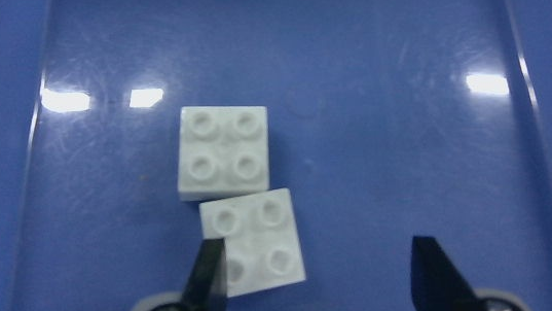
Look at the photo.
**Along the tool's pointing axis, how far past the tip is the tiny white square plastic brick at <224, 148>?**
Around 1.9 cm.

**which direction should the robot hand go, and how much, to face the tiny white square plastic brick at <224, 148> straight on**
Left by 3.4 cm, up by 3.6 cm.

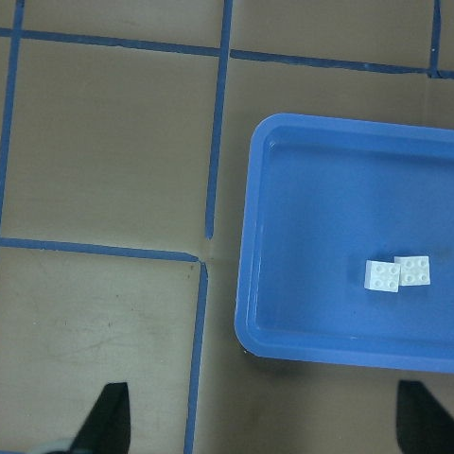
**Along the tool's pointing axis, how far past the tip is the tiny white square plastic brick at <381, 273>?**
Around 32.6 cm.

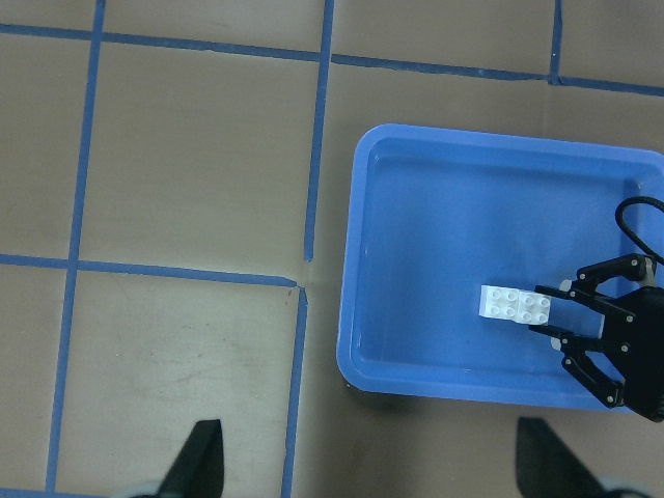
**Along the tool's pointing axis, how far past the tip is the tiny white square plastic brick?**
Around 32.6 cm.

